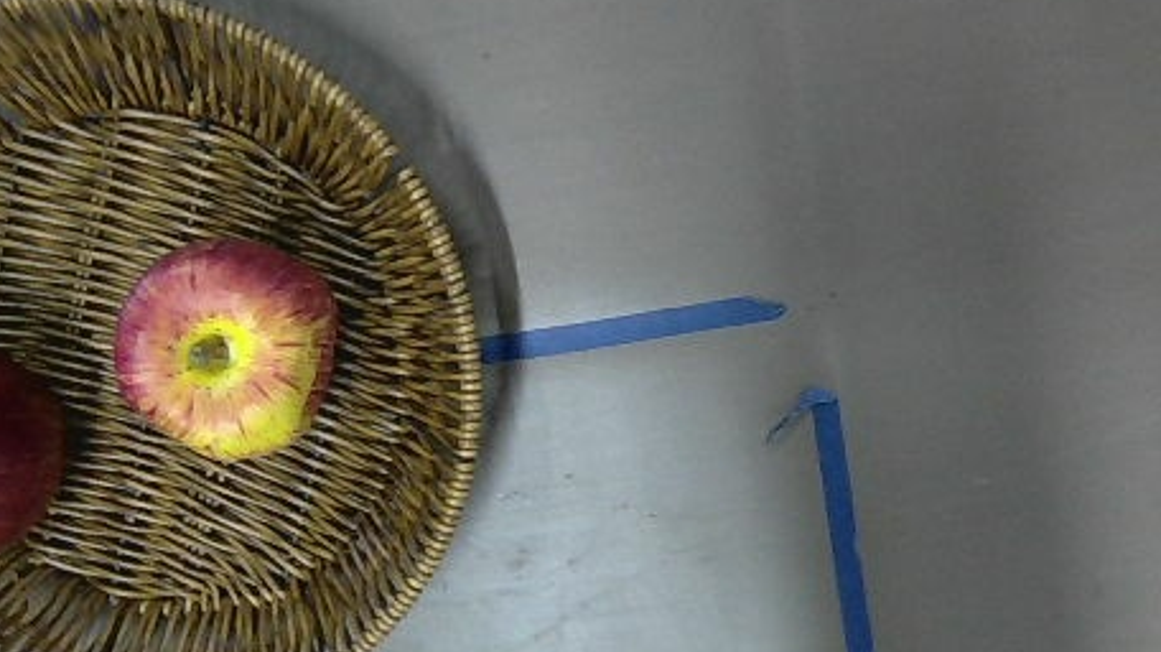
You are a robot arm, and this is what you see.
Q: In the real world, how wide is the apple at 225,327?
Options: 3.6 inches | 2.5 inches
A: 2.5 inches
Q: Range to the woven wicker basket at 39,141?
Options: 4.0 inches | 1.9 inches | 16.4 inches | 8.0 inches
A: 16.4 inches
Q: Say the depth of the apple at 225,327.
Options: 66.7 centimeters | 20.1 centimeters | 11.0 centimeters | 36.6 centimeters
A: 36.6 centimeters
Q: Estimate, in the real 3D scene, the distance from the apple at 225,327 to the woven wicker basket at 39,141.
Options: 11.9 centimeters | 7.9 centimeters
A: 11.9 centimeters
